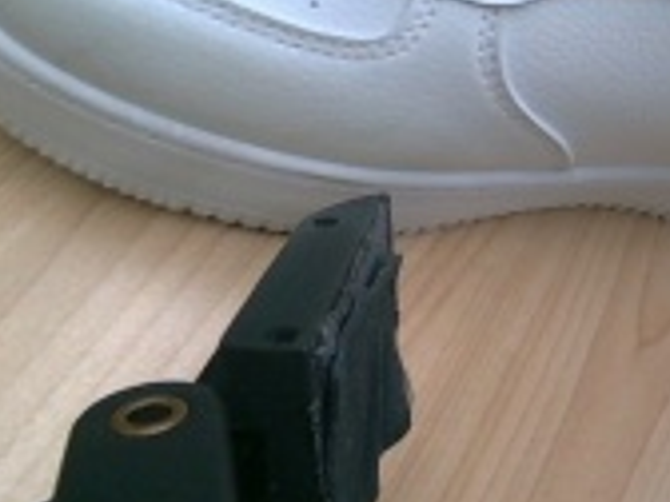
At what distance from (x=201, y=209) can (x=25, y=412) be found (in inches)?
2.05

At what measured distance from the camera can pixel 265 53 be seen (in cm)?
16.3

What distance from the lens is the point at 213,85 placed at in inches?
6.61

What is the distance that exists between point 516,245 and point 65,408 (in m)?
0.107

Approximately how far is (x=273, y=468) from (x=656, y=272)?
166 mm

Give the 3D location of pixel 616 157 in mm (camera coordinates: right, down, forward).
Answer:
(61, -21, 182)

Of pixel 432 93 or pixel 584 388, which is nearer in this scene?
pixel 432 93

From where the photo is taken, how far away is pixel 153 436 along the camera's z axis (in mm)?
72

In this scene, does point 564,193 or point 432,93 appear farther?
point 564,193

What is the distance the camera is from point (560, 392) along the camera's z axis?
197mm

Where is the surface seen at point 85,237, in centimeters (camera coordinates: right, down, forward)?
(-5.0, -0.3, 19.5)

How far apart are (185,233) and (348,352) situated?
0.121 m

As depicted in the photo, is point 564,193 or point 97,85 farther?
point 564,193

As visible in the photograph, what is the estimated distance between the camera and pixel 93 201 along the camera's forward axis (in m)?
0.199

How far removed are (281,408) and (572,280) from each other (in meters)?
0.150

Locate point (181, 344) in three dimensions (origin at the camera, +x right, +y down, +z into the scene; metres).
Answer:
(-0.030, 0.019, 0.187)

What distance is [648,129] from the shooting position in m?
0.173

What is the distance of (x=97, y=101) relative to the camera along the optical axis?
0.173m

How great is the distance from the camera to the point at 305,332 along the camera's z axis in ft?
0.257

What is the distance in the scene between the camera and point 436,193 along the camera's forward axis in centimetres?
18.8

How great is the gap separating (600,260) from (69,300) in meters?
0.124
